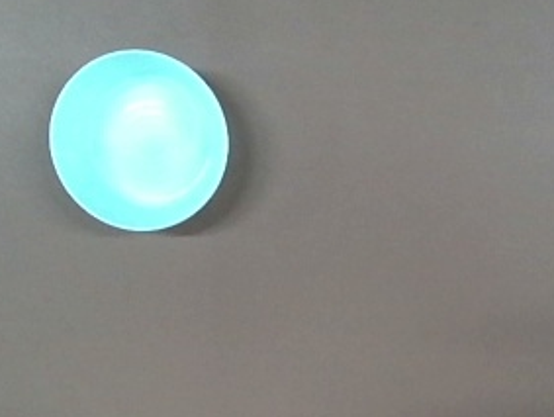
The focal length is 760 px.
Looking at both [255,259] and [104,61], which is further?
[255,259]

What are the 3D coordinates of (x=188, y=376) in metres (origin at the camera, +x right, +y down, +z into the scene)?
(-0.067, 0.129, 0.576)

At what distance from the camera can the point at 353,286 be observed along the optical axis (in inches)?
22.27

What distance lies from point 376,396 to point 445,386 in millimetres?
53

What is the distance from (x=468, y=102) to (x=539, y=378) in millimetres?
216

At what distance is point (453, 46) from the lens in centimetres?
55.4

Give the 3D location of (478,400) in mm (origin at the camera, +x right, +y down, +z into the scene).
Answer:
(156, 148, 564)

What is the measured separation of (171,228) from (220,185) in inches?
1.91

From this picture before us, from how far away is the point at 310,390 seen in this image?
22.47 inches

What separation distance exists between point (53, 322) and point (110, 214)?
0.101m

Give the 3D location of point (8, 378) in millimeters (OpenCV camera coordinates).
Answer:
(-205, 131, 584)

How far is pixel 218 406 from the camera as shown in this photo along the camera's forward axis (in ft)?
1.889

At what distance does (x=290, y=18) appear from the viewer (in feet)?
1.836

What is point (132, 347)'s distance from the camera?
22.74 inches

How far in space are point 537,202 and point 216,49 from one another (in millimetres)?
259

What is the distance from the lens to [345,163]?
56.2 cm

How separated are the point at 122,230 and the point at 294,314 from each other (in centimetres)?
14.2

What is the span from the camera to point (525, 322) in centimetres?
55.9

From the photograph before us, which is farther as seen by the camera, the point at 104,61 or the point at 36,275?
the point at 36,275

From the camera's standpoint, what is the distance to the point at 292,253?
22.34 inches
